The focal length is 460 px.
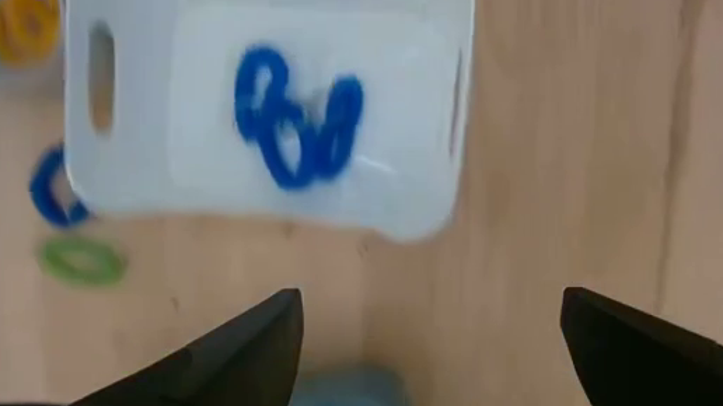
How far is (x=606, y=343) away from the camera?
84 millimetres

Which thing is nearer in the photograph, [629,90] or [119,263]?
[629,90]

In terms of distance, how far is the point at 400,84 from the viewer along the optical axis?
11.11 inches

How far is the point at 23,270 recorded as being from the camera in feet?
1.055

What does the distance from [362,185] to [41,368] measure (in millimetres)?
259

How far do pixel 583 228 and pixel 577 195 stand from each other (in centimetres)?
2.1

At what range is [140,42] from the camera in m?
0.267

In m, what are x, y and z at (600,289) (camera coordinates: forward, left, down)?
(0.268, -0.147, 0.053)

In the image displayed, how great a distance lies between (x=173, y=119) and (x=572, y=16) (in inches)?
10.08

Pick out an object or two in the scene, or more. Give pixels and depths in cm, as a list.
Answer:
- green coil (83,259): 31.6 cm
- orange-yellow coil (20,18): 31.2 cm

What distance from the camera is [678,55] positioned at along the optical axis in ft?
0.853

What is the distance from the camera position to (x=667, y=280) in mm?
262

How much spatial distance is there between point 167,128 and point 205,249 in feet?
0.269

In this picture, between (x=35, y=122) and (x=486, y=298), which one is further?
(x=35, y=122)

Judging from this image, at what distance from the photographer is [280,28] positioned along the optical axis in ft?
0.953

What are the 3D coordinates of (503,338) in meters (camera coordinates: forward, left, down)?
(0.276, -0.089, 0.085)

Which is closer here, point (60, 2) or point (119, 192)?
point (119, 192)

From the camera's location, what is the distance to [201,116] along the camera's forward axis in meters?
0.302
